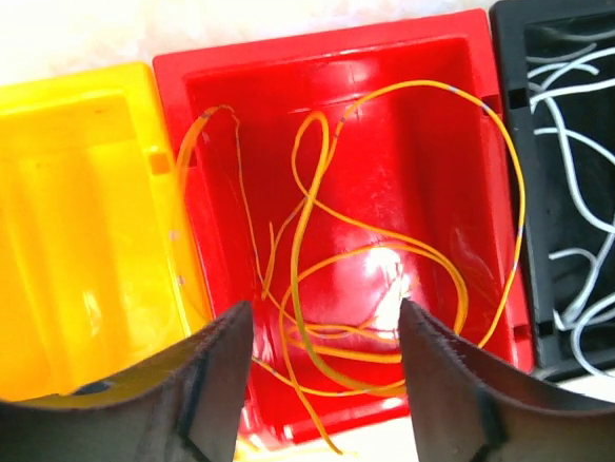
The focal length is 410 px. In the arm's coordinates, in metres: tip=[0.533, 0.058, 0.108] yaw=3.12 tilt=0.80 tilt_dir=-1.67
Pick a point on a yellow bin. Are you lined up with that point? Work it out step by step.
Yellow bin: pixel (101, 286)
Where the gripper would land if lowered vertically: (316, 279)
Gap right in the image: about -0.116 m
Gap up in the image: about -0.004 m
Image right, in the arm's axes = (cos(yaw), sin(yaw)) = (cos(3.12), sin(3.12)) = (-1.000, 0.022)
Image up, in the arm's axes = (-sin(yaw), cos(yaw)) = (-0.022, -1.000)
Move = gap right * image right + gap up * image up = -0.116 * (-1.000, 0.022) + (-0.004) * (-0.022, -1.000) = (0.116, 0.001) m
Target = tip + move = (0.533, 0.058) + (0.116, 0.001) = (0.649, 0.059) m
Length of the move = sqrt(0.116^2 + 0.001^2) = 0.116 m
Lined up (within 0.02 m)? 0.116 >= 0.02, so no
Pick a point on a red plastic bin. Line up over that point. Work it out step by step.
Red plastic bin: pixel (417, 170)
Where the gripper would land if lowered vertically: (316, 279)
Gap right in the image: about 0.053 m
Gap up in the image: about 0.059 m
Image right, in the arm's axes = (cos(yaw), sin(yaw)) = (cos(3.12), sin(3.12)) = (-1.000, 0.022)
Image up, in the arm's axes = (-sin(yaw), cos(yaw)) = (-0.022, -1.000)
Move = gap right * image right + gap up * image up = 0.053 * (-1.000, 0.022) + 0.059 * (-0.022, -1.000) = (-0.054, -0.058) m
Target = tip + move = (0.533, 0.058) + (-0.054, -0.058) = (0.479, 0.000) m
Length of the move = sqrt((-0.054)^2 + (-0.058)^2) = 0.079 m
Lined up before moving (within 0.02 m)? 0.079 >= 0.02, so no
